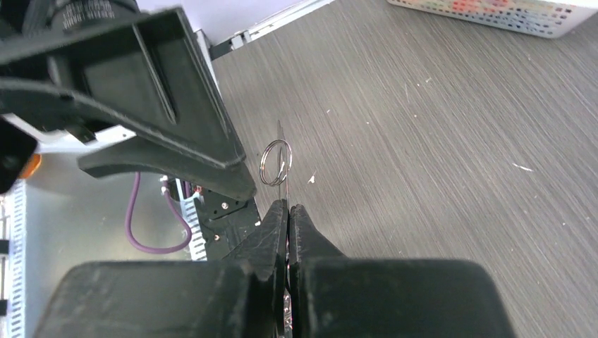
Along the camera's viewing axis, pixel x=360, y=71 is 523 millimeters out.
Looking at pixel x=199, y=67 and pixel x=201, y=202, what sits nearer the lens is pixel x=199, y=67.
The z-distance from the camera to pixel x=116, y=122 is 142 millimeters.
Going straight from pixel x=360, y=71 to pixel x=231, y=202 covers 312 millimeters.
The scene depth at pixel x=568, y=314 is 354 millimeters.
Measured point to point, pixel x=201, y=202 and pixel x=489, y=224 are 431 millimeters apart.
Taking depth into account, pixel x=568, y=314 and pixel x=199, y=67 are 473 millimeters apart.
